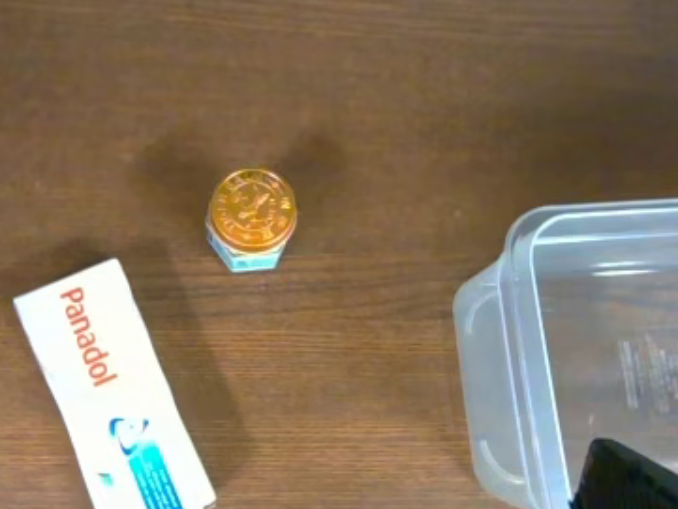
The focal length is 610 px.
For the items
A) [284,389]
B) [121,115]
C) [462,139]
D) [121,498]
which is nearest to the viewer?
[121,498]

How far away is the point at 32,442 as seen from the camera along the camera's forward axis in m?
0.278

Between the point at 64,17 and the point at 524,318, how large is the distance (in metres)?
0.296

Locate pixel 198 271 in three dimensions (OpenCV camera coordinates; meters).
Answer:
(-0.074, 0.009, 0.314)

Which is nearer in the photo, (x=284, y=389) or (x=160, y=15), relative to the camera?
(x=284, y=389)

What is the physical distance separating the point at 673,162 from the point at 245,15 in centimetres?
27.1

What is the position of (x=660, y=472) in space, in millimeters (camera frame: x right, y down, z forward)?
(42, 29, 83)

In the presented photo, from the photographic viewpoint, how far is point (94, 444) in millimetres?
254

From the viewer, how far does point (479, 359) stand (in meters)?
0.324

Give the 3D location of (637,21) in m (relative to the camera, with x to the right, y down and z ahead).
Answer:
(0.190, -0.149, 0.406)

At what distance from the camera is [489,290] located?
32.5 cm

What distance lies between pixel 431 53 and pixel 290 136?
0.339 ft

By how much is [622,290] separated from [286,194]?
0.202 m

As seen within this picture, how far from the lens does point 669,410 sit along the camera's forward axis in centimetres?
33.9

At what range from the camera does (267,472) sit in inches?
11.58

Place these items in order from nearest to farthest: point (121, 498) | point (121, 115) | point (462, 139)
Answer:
point (121, 498) → point (121, 115) → point (462, 139)

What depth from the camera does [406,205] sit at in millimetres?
344

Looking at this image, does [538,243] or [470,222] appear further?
[470,222]

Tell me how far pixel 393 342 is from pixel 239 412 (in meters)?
0.087

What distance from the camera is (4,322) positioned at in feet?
0.950

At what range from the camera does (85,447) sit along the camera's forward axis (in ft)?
0.830

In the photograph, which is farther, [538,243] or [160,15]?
[160,15]

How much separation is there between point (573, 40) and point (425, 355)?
8.81 inches
